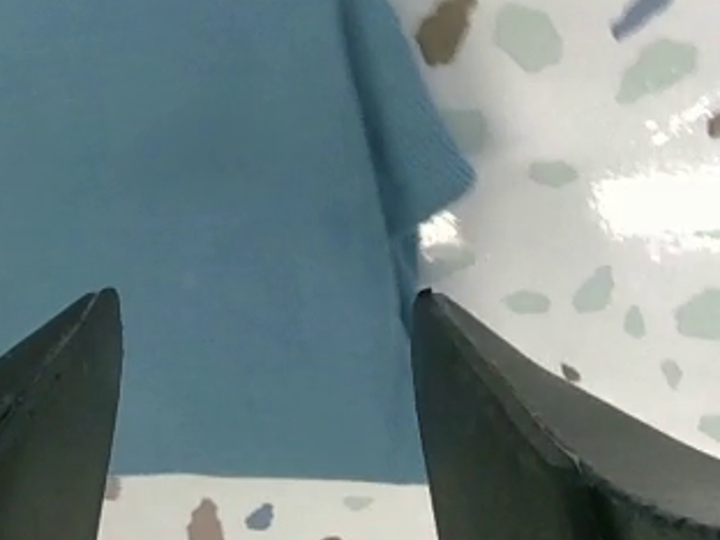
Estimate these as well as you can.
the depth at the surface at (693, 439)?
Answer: I'd say 25.6 centimetres.
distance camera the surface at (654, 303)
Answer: Its depth is about 24.3 centimetres.
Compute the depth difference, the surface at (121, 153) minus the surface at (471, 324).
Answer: It's 10.4 centimetres deeper.
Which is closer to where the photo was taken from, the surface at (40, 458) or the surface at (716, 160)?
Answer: Going with the surface at (40, 458).
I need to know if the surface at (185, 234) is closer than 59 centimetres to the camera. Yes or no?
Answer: Yes
